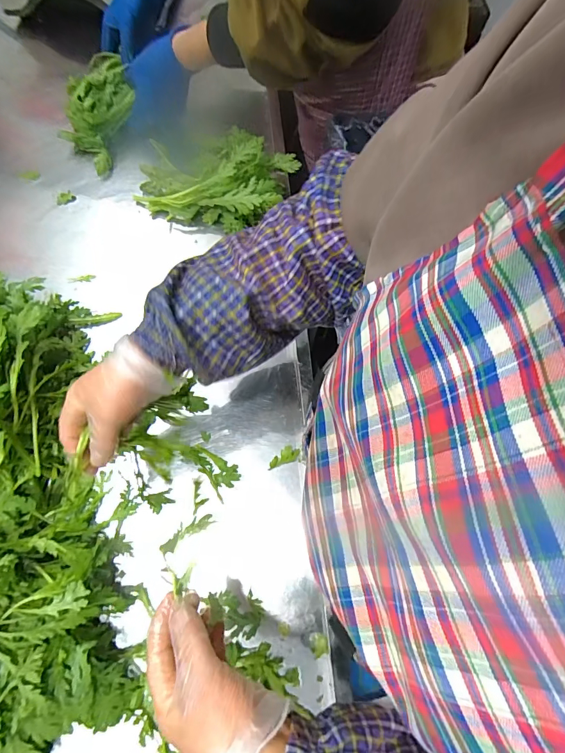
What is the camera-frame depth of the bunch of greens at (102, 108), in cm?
59.4
